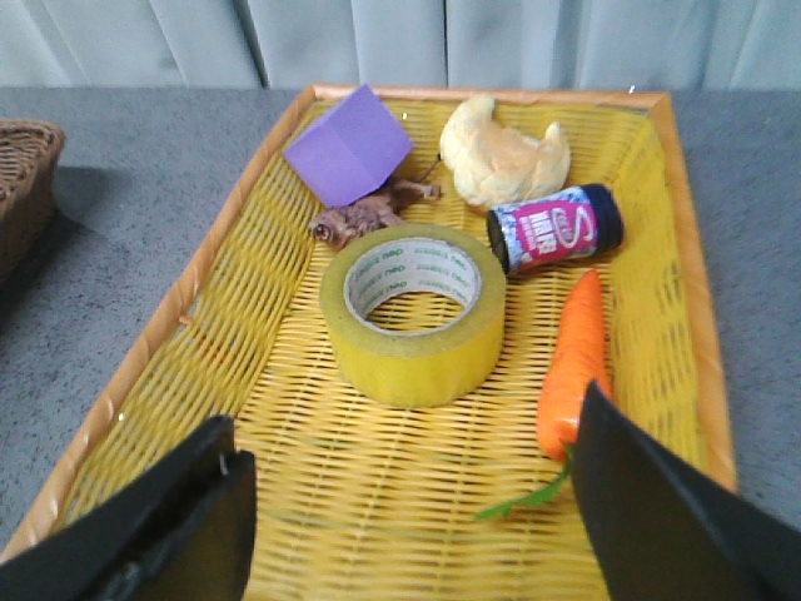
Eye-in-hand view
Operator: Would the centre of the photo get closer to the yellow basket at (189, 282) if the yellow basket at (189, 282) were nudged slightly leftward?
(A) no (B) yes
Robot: (A)
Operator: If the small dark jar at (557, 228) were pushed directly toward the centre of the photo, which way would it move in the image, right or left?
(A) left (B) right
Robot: (A)
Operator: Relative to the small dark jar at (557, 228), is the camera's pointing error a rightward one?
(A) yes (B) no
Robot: (B)
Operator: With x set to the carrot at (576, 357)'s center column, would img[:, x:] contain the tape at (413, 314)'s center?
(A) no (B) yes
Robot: (A)
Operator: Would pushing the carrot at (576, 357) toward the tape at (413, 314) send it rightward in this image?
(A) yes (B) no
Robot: (B)
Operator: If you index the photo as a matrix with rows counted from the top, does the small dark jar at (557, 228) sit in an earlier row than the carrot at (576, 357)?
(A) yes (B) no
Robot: (A)
